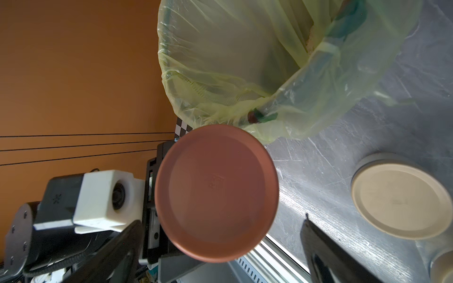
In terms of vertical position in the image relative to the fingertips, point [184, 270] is further down.
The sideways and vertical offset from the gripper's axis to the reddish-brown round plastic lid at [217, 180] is 0 inches left and 1 inch up.
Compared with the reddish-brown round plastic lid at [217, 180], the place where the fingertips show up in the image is lower.
